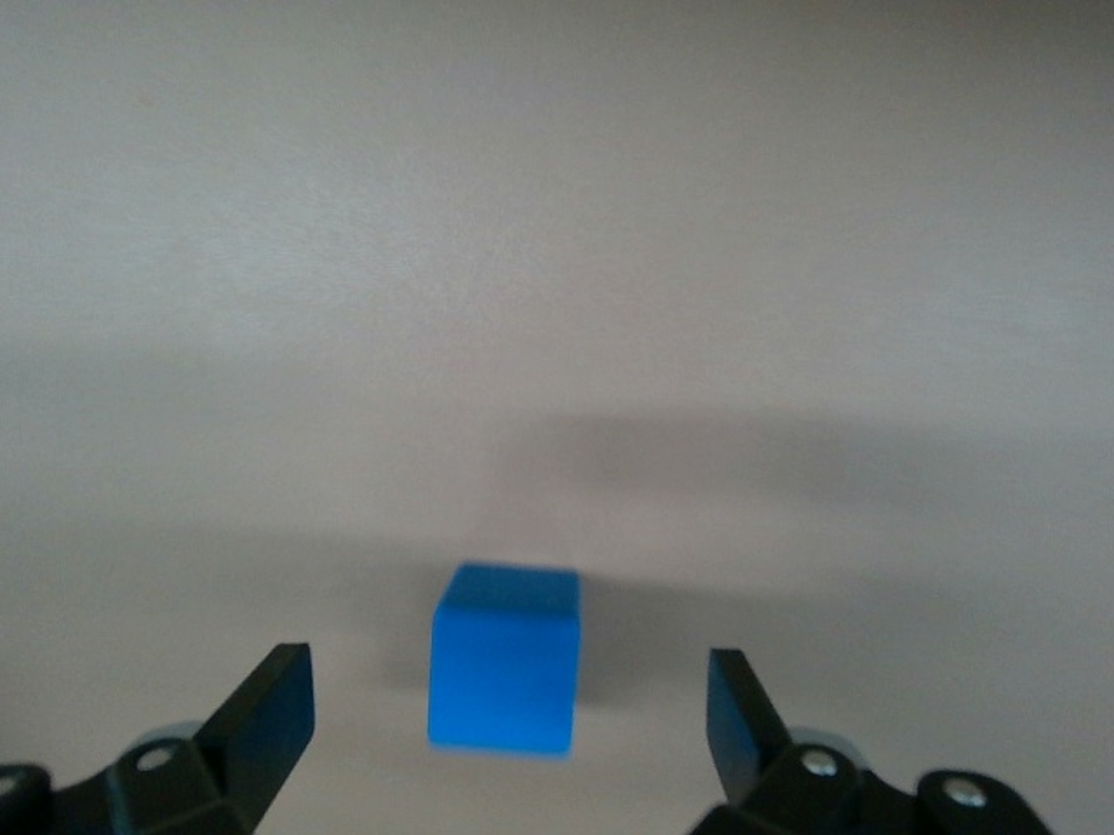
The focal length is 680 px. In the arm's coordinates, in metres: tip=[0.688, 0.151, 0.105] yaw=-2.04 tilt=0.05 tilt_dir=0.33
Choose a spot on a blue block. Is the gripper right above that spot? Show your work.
Blue block: pixel (505, 660)
Going straight down, the gripper lands at: (540, 551)
Error right in the picture ≈ -0.009 m
Error up in the picture ≈ -0.024 m
Picture right, in the arm's axes = (cos(yaw), sin(yaw)) = (cos(-2.04), sin(-2.04)) = (-0.452, -0.892)
Picture up, in the arm's axes = (-sin(yaw), cos(yaw)) = (0.892, -0.452)
Move = error right × picture right + error up × picture up = -0.009 × (-0.452, -0.892) + (-0.024) × (0.892, -0.452) = (-0.017, 0.019) m
New position = tip + move = (0.688, 0.151) + (-0.017, 0.019) = (0.671, 0.170) m
Distance to move = √((-0.017)² + 0.019²) = 0.025 m
Lined up (within 0.02 m)? 0.025 ≥ 0.02, so no
